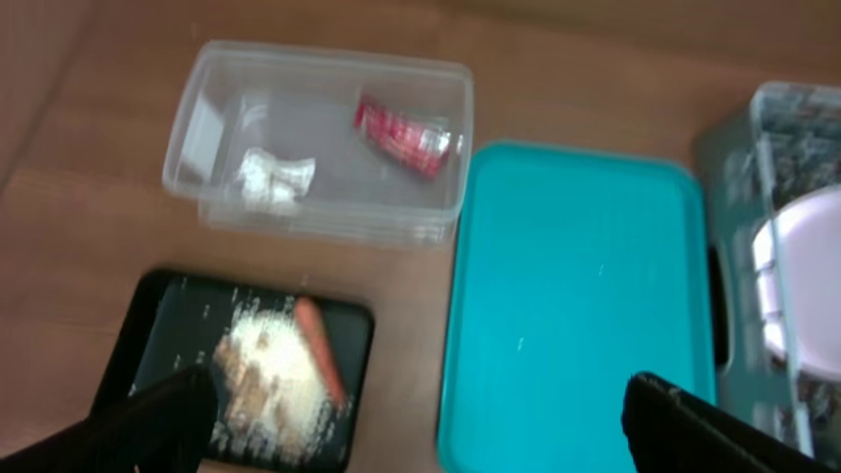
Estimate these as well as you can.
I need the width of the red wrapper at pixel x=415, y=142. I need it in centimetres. 5.5 centimetres.
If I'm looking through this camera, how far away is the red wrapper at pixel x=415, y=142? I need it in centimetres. 55.9 centimetres.
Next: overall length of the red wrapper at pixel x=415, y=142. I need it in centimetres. 12.9 centimetres.
